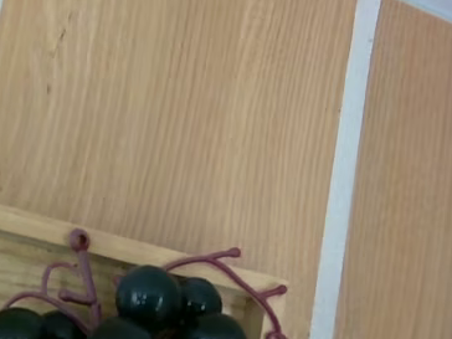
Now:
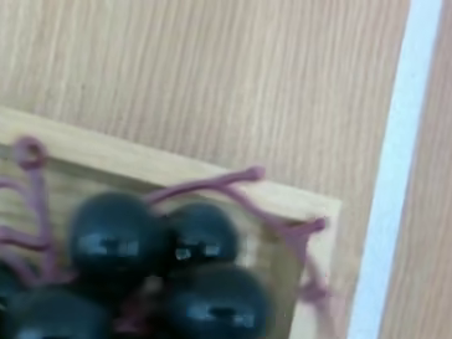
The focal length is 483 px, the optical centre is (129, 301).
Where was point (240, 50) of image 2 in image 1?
[215, 172]
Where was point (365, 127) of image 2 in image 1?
[309, 225]
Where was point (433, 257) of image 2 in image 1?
[366, 321]
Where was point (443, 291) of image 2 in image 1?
out of view
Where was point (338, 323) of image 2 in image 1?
out of view
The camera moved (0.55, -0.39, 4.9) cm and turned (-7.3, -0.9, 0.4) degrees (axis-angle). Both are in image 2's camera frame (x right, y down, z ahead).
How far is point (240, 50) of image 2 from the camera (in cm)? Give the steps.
In image 1: (215, 172)
Lens distortion: small
With the camera's turn undone = (215, 172) rotated by (7.3, 0.9, -0.4) degrees = (226, 102)
Shift in y = 102 − 50 = 52 px
Pixels from centre = 102 − 301 = -199 px
Depth = (focal length × move down − pixels from centre × move ahead) / shift = (483 × (-0.39) − (-199) × 4.9) / 52 = (-188.37 − (-975.1)) / 52 = 786.73 / 52 = 15.1 cm
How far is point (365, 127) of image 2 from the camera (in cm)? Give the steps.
In image 1: (309, 225)
Lens distortion: small
With the camera's turn undone = (309, 225) rotated by (7.3, 0.9, -0.4) degrees = (322, 158)
Shift in x = 322 − 365 = -43 px
Pixels from centre = 322 − 129 = 193 px
Depth = (focal length × move right − pixels from centre × move ahead) / shift = (483 × 0.55 − 193 × 4.9) / (-43) = (265.65 − 945.7) / (-43) = -680.05 / (-43) = 15.8 cm
